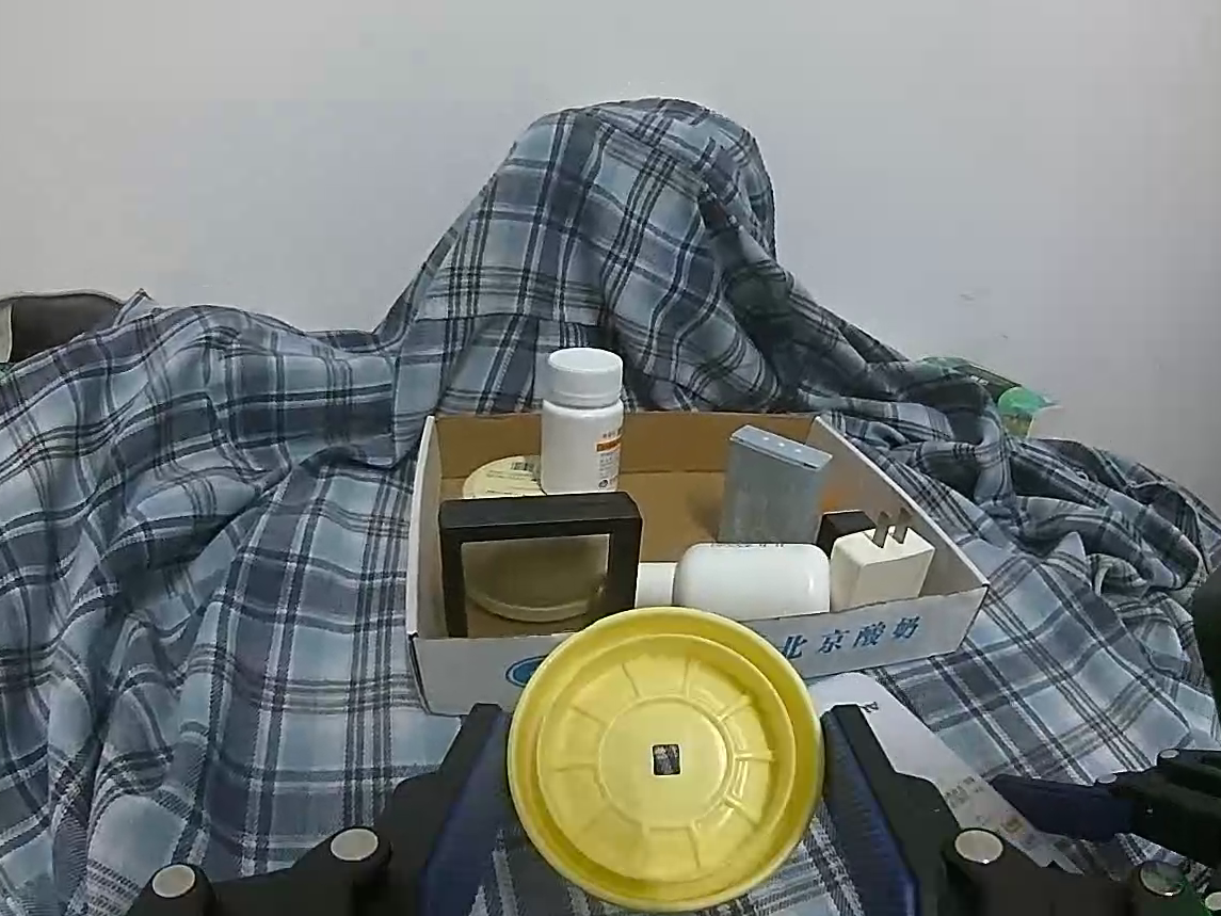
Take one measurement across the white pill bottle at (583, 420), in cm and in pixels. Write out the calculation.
Physical size: about 3.2 cm
Opposite edges: (541, 419), (622, 421)
Apparent size = sqrt((622 - 541)^2 + (421 - 419)^2) = 81 px
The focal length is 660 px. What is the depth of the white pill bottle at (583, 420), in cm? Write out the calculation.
Distance = focal length * physical size / apparent size = 660 * 3.2 / 81 = 26.1 cm
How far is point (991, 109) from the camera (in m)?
0.512
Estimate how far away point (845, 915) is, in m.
0.176
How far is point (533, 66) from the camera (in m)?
0.394
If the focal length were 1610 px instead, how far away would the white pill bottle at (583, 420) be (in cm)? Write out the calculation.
Distance = focal length * physical size / apparent size = 1610 * 3.2 / 81 = 63.6 cm
